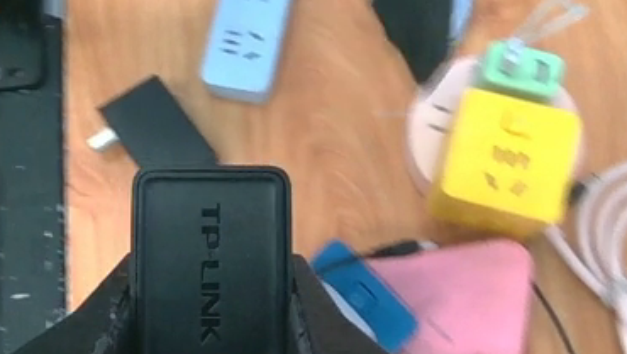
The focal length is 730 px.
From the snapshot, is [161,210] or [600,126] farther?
[600,126]

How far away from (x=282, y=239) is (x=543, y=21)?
1.378 ft

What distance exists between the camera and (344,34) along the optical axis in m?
0.49

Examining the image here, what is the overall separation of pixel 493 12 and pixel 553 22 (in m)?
0.04

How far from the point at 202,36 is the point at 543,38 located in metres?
0.22

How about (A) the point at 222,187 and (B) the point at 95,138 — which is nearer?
(A) the point at 222,187

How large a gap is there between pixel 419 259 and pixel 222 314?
303mm

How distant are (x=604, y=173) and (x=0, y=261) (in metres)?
0.38

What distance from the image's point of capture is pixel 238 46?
0.46 meters

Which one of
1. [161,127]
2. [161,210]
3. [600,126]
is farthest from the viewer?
[600,126]

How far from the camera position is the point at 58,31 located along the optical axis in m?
0.49

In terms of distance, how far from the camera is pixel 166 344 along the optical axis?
0.369 ft

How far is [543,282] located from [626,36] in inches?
6.79

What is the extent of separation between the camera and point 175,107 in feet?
1.45

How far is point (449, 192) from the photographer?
37.0cm

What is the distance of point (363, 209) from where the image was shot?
0.46 metres

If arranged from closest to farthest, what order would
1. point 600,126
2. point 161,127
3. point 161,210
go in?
point 161,210 → point 161,127 → point 600,126

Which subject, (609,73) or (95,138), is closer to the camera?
(95,138)

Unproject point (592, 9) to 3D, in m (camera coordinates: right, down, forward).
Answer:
(0.181, -0.110, 0.494)

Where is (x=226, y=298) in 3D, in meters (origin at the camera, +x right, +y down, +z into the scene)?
(-0.014, 0.019, 0.114)

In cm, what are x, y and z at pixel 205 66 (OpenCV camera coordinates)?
(-6.8, -6.9, 45.3)

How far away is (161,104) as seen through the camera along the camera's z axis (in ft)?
1.45

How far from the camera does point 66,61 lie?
0.48m
